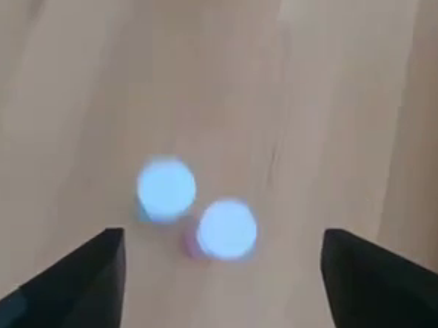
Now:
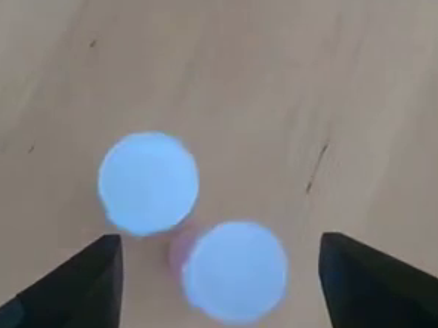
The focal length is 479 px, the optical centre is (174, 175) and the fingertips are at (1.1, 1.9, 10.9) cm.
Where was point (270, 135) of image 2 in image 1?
[236, 148]
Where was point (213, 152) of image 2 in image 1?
[203, 163]
